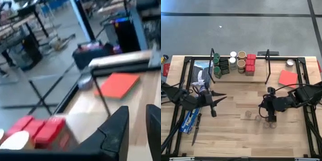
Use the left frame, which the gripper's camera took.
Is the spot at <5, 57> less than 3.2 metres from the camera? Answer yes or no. No
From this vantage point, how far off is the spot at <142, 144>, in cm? It's 43.1 centimetres away.
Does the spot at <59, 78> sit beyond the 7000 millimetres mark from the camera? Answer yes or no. No
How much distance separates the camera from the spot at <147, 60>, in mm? Close to 717 millimetres.
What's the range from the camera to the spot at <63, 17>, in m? I'd say 6.013 metres.
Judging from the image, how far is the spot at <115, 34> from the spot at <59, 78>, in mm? approx 1023 millimetres
